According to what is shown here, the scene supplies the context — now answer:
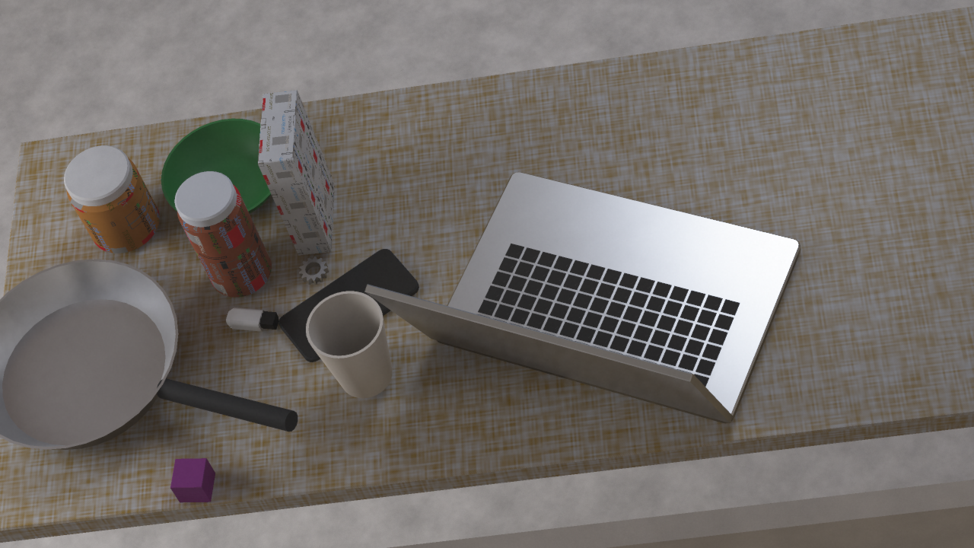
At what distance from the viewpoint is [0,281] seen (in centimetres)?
321.9

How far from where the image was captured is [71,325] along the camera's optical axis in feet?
7.37

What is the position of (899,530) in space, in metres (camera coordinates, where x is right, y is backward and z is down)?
(0.292, -1.426, 0.182)

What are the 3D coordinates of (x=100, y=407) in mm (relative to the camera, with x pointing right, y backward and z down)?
(-418, -2180, 145)

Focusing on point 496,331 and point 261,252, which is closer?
point 496,331

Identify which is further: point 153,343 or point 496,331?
point 153,343

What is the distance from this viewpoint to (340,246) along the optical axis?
224.9cm

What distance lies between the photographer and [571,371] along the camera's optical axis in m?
2.04

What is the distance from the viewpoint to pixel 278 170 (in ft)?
6.96

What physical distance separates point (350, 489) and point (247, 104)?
4.517ft

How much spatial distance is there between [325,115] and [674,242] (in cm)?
46.3

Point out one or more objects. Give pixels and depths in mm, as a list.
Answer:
- plug (252, 320): 2193 mm
- gear (310, 265): 2236 mm

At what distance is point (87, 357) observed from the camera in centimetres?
222.0

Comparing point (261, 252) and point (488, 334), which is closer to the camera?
point (488, 334)

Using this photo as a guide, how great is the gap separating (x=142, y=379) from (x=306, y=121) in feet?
1.09

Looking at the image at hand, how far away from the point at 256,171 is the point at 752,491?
89.0 centimetres

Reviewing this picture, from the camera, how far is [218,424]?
2.15 metres

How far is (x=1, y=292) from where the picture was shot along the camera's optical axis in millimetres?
3206
